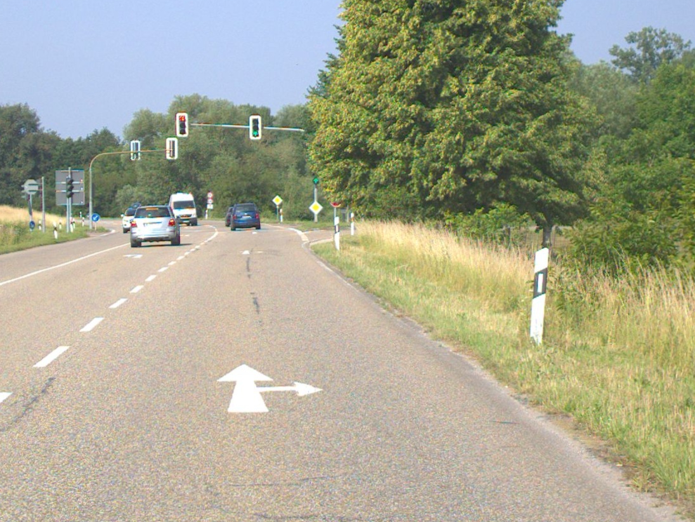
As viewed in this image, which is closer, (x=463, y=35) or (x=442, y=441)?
(x=442, y=441)

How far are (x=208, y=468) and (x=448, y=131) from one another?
63845mm

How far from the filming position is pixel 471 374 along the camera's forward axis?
743 inches

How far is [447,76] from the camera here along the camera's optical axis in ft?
249

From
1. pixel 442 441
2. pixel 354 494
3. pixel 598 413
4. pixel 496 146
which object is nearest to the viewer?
pixel 354 494

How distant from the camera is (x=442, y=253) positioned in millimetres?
47462

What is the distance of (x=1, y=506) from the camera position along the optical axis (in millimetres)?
10807

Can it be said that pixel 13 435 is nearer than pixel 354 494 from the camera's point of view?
No

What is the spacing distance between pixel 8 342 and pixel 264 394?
748 centimetres

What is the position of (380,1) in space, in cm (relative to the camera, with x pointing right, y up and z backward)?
(121, 923, -7790)

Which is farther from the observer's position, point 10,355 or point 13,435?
point 10,355

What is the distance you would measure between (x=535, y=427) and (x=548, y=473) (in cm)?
240

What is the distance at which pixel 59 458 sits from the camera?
42.3ft

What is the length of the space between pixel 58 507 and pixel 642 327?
14.2m

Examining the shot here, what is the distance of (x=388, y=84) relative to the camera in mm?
76906

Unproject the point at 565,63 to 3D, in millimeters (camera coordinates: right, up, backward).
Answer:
(7844, 7046, -78426)

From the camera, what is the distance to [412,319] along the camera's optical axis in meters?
27.4

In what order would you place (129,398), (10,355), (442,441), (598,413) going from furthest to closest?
(10,355)
(129,398)
(598,413)
(442,441)

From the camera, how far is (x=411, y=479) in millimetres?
11944

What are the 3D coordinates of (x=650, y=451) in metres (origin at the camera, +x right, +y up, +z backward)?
(1.78, -1.11, -12.88)

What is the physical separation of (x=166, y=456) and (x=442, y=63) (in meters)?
62.9

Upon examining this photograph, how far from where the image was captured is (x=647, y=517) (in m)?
10.6

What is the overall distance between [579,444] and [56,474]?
3.49m
